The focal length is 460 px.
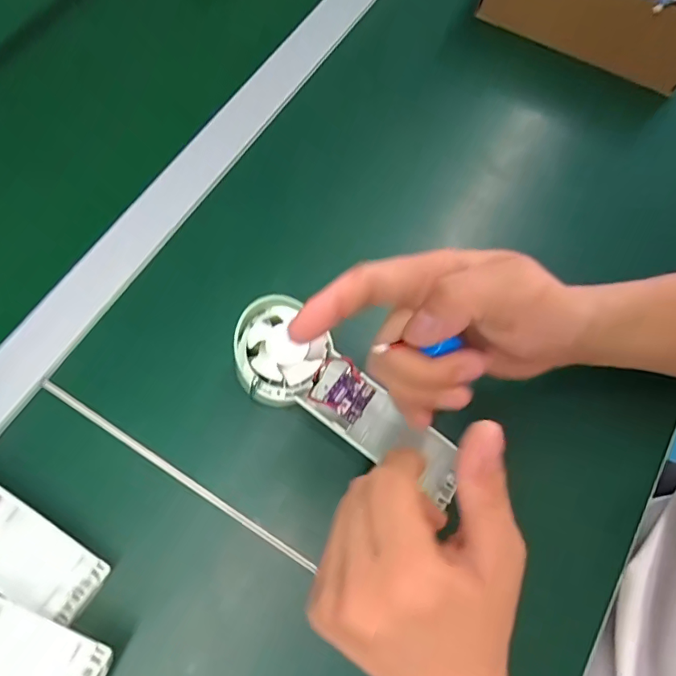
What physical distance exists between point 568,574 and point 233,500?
0.29 metres

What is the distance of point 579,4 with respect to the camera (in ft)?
1.32

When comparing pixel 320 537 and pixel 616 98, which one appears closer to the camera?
pixel 320 537

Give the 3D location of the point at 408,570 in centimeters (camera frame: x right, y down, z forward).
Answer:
(2.7, 8.8, 17.5)

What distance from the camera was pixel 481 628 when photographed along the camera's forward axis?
0.18 m

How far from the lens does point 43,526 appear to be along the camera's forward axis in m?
0.28

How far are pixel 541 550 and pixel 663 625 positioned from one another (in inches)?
5.13

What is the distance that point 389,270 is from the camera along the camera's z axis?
0.21 metres

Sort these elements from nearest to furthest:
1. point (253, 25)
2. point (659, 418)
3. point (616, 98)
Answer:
point (659, 418)
point (616, 98)
point (253, 25)

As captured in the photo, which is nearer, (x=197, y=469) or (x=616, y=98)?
(x=197, y=469)

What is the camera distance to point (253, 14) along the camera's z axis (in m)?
1.21

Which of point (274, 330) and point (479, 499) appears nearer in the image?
point (479, 499)

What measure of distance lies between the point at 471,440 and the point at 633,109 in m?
0.52

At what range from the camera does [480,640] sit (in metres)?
0.18

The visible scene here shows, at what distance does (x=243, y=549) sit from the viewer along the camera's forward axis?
0.30 m

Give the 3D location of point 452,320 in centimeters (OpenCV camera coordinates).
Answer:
(5.0, -0.7, 20.1)

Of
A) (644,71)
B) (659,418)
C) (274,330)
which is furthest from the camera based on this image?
(644,71)

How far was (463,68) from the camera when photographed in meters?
0.44

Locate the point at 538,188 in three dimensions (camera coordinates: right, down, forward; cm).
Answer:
(27.6, -20.5, 63.8)

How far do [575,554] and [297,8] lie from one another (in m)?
1.27

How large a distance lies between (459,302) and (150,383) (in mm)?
265

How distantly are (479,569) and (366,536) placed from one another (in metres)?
0.05

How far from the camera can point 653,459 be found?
354 millimetres
